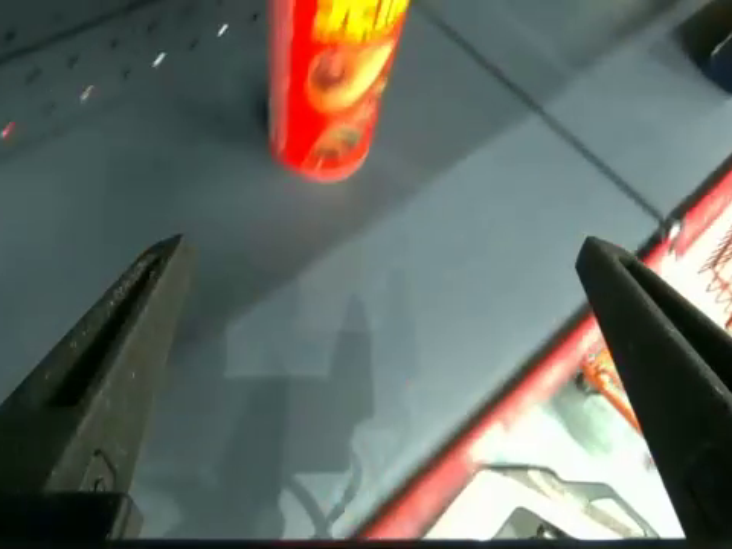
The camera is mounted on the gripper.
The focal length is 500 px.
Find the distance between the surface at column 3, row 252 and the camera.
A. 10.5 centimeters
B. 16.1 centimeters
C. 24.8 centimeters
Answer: C
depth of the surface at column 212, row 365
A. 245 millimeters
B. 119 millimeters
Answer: A
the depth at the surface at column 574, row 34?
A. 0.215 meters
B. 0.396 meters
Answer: B
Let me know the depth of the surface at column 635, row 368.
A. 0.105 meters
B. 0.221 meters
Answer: A
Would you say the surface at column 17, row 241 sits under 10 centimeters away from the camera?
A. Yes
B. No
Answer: B
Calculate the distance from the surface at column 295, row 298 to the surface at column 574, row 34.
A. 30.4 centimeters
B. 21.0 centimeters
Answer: A
